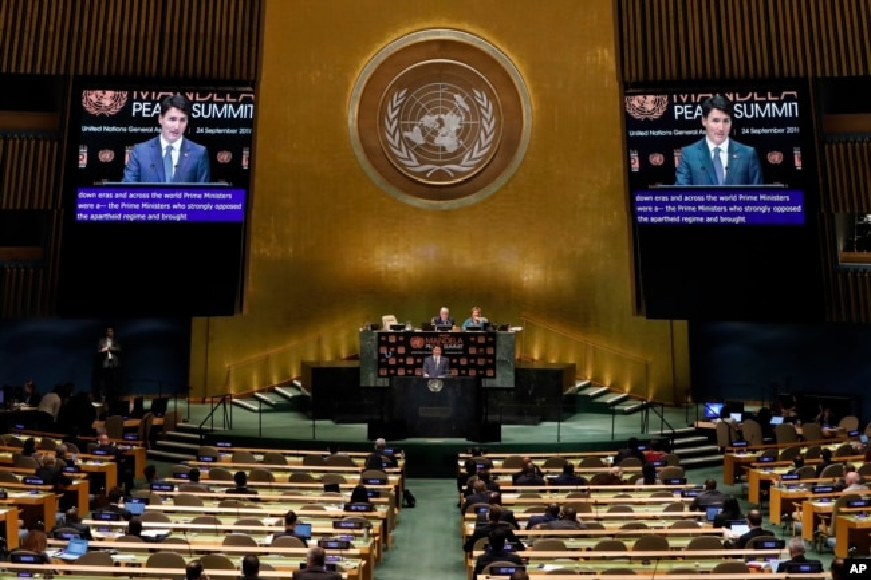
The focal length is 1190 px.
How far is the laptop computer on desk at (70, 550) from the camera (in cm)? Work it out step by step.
Edge pixels: (56, 556), (88, 541)
Actual span ≈ 32.1 cm
Span in pixels = √((88 − 56)² + (556 − 541)²) = 35 px
Distance from the camera = focal length × actual span ÷ span in pixels = 1190 × 32.1 ÷ 35 = 1091.4 cm
